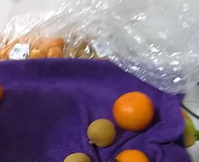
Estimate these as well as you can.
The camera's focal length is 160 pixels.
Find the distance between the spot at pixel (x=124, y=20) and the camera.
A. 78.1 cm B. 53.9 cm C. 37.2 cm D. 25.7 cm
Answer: D
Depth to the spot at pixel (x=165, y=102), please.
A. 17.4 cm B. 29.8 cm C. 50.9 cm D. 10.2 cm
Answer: A
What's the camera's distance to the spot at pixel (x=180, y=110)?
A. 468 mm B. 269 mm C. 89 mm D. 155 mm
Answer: D
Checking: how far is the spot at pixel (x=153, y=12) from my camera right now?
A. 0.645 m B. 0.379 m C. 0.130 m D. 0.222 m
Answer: D
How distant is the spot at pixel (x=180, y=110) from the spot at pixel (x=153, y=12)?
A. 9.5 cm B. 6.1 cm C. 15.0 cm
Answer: C
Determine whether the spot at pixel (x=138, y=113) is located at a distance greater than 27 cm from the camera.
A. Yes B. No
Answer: B
